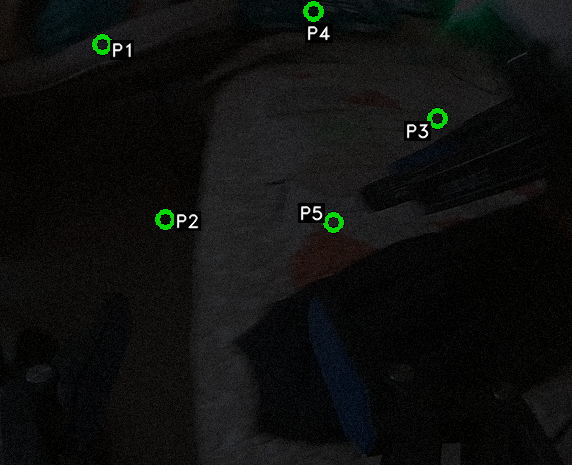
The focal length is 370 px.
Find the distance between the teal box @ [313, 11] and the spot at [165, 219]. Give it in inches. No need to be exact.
21
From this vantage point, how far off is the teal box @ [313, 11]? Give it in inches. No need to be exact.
24
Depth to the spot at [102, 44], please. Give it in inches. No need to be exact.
20
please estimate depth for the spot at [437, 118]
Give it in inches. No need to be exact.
20
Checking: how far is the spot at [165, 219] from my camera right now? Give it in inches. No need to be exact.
31
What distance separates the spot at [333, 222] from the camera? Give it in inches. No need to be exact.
13
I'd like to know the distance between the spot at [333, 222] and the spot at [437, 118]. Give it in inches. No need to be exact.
11
